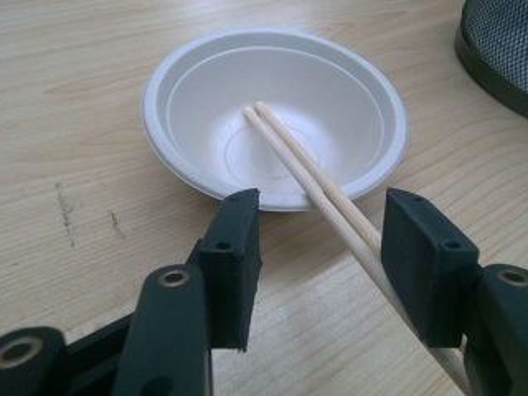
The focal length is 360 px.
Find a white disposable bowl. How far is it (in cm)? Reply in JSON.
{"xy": [332, 91], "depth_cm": 21.3}
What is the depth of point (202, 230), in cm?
18.3
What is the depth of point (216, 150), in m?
0.20
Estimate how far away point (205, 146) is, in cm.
20.0
